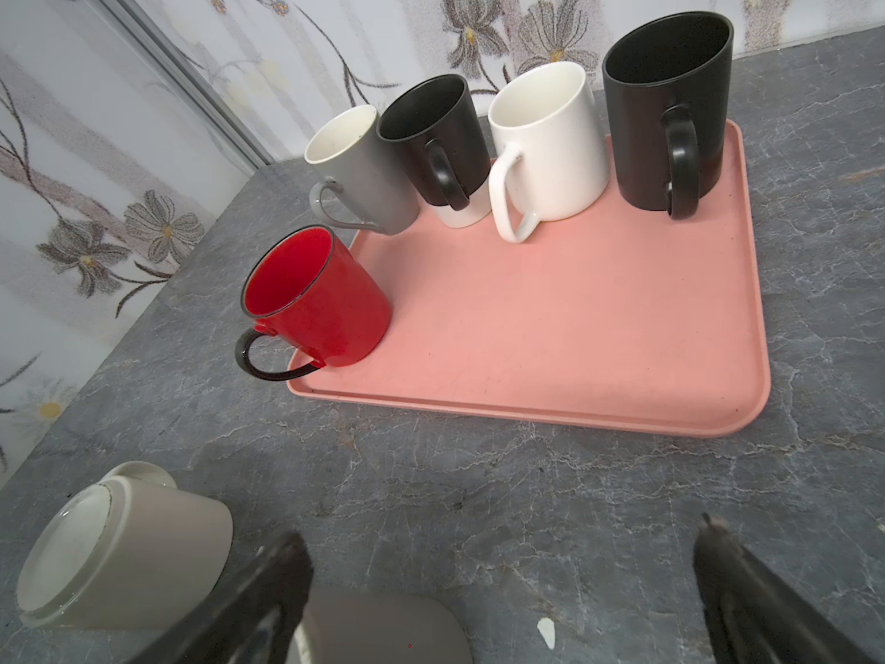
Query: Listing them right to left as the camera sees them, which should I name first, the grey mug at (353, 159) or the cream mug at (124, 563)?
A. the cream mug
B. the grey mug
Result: B
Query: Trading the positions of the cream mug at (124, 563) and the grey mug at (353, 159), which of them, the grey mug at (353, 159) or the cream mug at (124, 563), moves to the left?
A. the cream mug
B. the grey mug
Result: B
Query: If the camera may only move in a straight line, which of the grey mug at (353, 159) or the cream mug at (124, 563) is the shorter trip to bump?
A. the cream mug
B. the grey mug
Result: A
